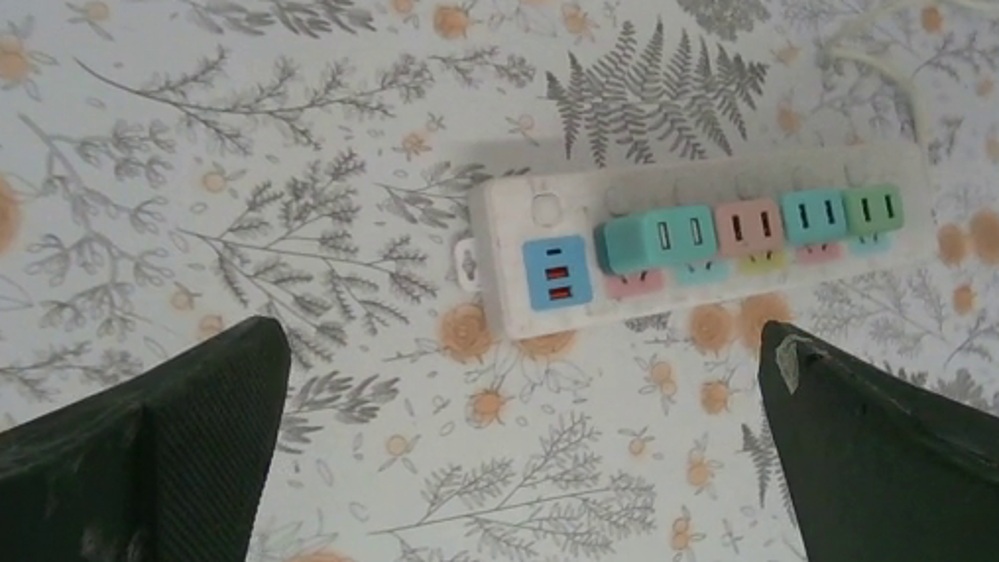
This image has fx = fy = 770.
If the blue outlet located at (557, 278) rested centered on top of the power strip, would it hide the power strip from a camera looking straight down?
no

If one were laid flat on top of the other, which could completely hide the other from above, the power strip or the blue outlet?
the power strip

